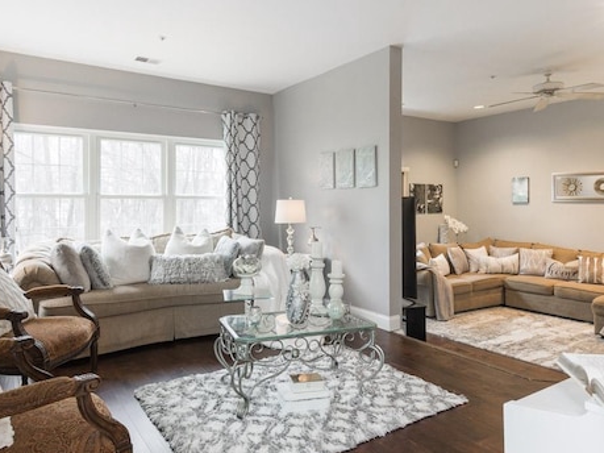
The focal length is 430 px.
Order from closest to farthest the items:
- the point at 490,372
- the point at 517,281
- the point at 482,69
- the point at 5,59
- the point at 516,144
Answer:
the point at 490,372
the point at 5,59
the point at 482,69
the point at 517,281
the point at 516,144

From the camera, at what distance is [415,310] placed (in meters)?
4.16

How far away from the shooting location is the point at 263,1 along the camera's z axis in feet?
10.4

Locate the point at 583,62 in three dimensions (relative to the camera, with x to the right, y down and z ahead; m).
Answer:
(2.95, -1.73, 4.66)

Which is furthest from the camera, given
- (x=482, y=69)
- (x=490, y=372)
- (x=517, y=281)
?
(x=517, y=281)

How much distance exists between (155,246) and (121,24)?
7.28 feet

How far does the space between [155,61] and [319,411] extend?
12.5 feet

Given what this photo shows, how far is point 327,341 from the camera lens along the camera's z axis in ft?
12.2

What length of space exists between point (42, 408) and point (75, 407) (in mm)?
107

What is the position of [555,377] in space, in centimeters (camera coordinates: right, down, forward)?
(187, 111, 332)

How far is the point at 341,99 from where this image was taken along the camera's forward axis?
15.4ft

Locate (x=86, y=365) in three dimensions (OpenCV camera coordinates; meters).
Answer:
(-1.69, 1.08, 3.29)

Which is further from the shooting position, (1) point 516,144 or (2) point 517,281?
(1) point 516,144

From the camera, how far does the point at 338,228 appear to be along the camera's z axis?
15.8ft

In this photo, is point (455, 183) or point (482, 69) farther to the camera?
point (455, 183)

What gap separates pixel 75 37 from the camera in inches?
148

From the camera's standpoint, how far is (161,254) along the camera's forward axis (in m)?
4.17

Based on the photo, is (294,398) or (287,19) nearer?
(294,398)

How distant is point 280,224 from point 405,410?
3478mm

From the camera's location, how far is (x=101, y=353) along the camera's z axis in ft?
11.3

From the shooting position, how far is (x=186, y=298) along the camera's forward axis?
3.85m

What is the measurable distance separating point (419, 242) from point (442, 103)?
213cm

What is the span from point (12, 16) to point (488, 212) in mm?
6871
